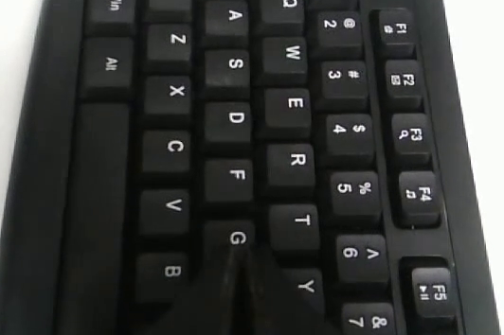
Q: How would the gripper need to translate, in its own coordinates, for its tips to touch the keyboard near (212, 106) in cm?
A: 0.8 to the left, then 4.2 up, then 4.5 forward
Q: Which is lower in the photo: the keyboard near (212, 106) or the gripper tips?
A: the gripper tips
